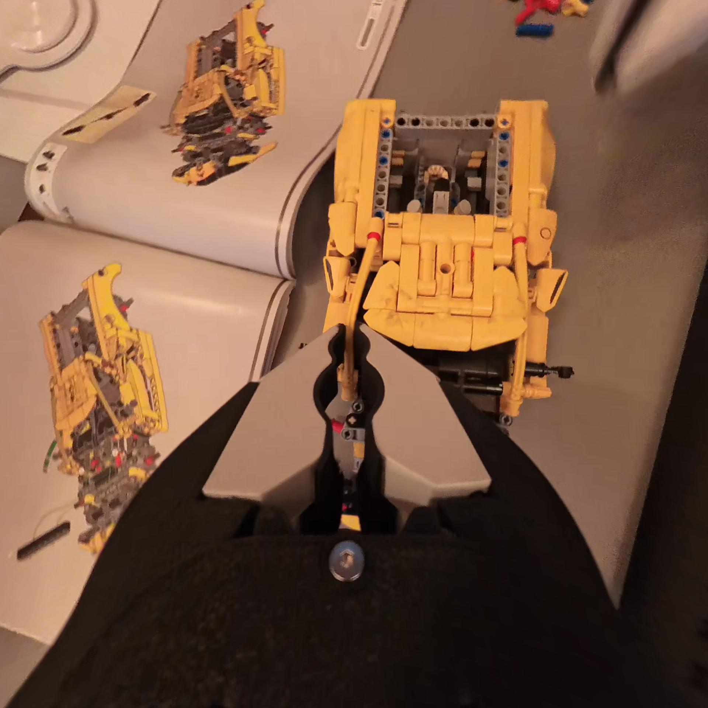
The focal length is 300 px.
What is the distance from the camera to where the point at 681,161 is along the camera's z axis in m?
0.195

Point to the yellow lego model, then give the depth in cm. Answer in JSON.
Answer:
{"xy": [440, 245], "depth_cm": 13.3}

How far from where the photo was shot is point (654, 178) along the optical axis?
7.67 inches

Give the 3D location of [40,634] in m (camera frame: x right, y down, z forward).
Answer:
(-0.201, 0.180, 0.191)

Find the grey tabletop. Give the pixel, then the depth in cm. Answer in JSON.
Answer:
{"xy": [620, 306], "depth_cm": 18.8}

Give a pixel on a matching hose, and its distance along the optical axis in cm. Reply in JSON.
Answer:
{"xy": [521, 361], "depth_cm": 13.3}

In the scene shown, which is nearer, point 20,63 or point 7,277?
point 7,277

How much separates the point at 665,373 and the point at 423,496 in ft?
0.693

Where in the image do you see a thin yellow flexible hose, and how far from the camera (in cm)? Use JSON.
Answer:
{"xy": [358, 295], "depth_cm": 13.4}

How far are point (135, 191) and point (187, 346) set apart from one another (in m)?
0.097

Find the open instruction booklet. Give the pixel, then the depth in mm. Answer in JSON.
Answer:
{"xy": [172, 214], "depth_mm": 175}

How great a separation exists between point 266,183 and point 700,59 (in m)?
0.303

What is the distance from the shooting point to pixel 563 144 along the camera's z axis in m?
0.202

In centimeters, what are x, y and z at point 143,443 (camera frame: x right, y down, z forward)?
(-14.0, 6.0, 19.9)

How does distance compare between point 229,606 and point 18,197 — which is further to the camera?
point 18,197

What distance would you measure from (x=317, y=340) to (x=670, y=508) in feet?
0.705

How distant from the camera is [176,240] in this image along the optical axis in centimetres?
19.0

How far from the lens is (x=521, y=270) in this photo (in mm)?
130

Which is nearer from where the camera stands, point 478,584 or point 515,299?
point 478,584

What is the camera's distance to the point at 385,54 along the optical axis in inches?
8.64

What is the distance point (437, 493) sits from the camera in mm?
64

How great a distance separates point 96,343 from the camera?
7.76 inches
